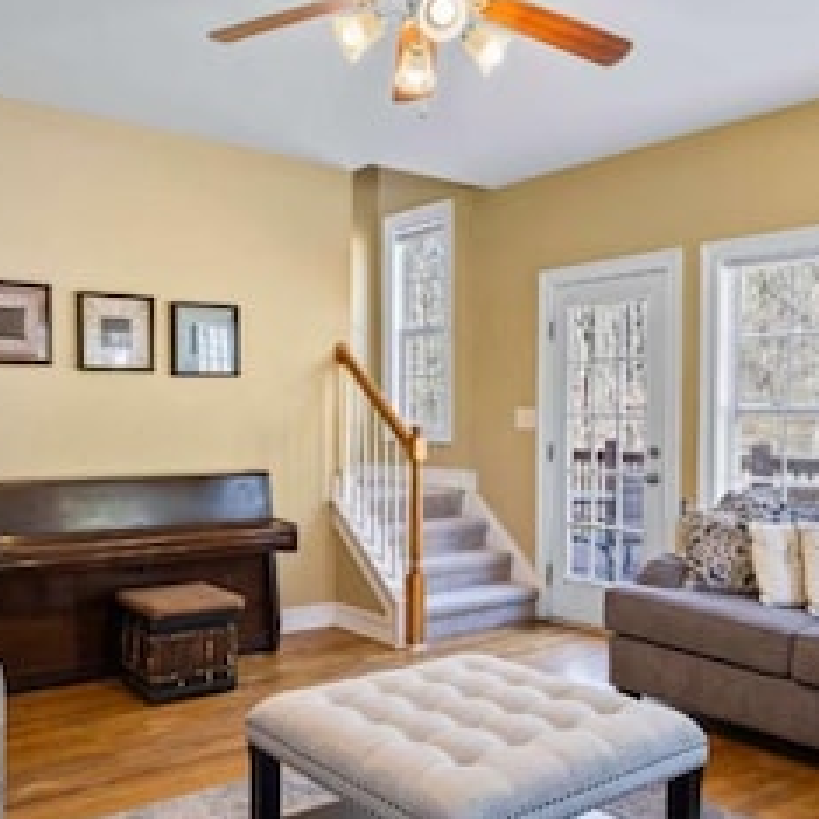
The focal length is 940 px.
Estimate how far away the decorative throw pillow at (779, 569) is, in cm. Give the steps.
Opposite edges: (774, 521), (781, 607)
Physical size ≈ 32.4 cm
Size in the image = √((781 − 774)² + (607 − 521)²) = 86 px
Distance = focal length × physical size ÷ size in the image = 940 × 32.4 ÷ 86 = 354.1 cm
